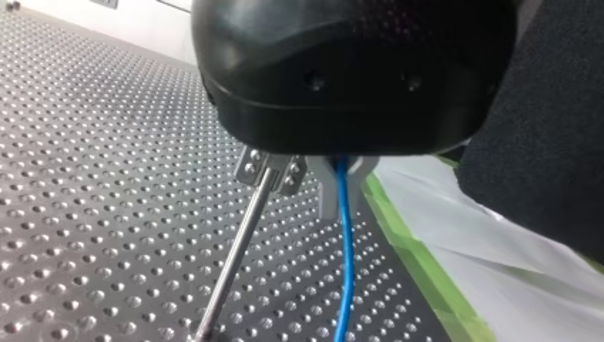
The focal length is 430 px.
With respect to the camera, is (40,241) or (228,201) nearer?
(40,241)

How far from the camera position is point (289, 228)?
0.394 m

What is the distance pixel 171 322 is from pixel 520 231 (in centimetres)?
66.6

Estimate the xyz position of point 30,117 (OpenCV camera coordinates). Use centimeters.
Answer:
(-24.7, -6.0, 38.7)

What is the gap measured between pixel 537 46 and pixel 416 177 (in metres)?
0.332

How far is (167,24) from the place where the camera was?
115.9 centimetres

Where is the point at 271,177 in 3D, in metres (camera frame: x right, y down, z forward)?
(-0.017, -0.003, 0.201)

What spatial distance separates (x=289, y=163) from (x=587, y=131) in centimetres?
69.8

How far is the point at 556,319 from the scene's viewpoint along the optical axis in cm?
45.3

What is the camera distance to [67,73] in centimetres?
51.5

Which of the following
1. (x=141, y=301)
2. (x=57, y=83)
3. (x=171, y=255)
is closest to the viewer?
(x=141, y=301)

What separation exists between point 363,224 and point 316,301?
0.550 feet

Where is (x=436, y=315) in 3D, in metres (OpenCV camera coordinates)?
(0.107, 0.109, 0.360)

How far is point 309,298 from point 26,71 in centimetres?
40.3

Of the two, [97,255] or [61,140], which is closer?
[97,255]

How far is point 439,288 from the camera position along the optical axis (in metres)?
0.403

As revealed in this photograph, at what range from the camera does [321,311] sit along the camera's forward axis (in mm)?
306

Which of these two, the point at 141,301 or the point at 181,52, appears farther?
the point at 181,52

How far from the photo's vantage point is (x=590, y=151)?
0.711m

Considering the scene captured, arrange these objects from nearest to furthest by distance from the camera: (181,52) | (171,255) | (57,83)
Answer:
(171,255)
(57,83)
(181,52)

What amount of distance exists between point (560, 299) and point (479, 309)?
0.640ft

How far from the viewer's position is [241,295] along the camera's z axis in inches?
11.30

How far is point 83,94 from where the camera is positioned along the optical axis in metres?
0.478
